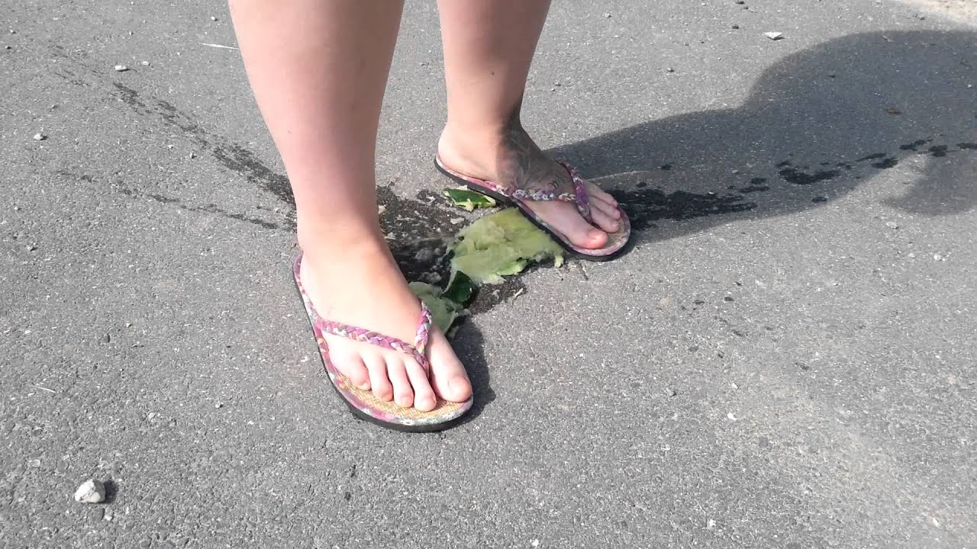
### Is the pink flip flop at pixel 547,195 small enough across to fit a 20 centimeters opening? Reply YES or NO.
YES

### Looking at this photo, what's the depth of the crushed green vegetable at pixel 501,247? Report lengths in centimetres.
117.9

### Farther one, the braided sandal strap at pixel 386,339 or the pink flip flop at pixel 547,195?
pink flip flop

